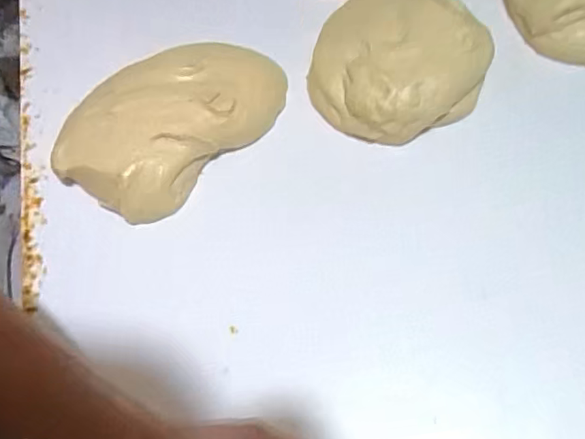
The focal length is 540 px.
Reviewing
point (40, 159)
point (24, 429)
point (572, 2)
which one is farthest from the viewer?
point (40, 159)

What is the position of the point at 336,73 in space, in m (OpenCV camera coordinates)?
(0.048, -0.162, 0.593)

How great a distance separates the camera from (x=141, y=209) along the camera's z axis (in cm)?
58.5

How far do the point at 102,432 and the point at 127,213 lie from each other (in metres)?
0.25

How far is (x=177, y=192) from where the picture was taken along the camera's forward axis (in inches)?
22.96

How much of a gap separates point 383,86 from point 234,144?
170 millimetres

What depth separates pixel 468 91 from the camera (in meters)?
0.56

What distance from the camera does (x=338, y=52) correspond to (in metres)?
0.60

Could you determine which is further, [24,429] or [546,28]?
[546,28]

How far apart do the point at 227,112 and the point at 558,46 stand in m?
0.38

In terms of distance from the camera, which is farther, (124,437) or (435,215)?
(435,215)

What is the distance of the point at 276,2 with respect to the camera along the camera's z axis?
0.78 meters

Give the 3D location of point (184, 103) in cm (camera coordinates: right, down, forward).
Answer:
(-11.3, -12.3, 58.1)

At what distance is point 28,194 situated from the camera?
622 mm

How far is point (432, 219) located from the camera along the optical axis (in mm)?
652

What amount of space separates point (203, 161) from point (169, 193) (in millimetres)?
53

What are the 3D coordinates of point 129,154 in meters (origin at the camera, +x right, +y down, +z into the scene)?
(-0.166, -0.067, 0.572)

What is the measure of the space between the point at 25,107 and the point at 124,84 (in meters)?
0.16

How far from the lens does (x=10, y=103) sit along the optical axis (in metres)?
1.65

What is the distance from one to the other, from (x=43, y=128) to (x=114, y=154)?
14.4 cm

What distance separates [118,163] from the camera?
57.1 centimetres

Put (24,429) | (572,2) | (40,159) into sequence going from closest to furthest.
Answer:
(24,429) → (572,2) → (40,159)
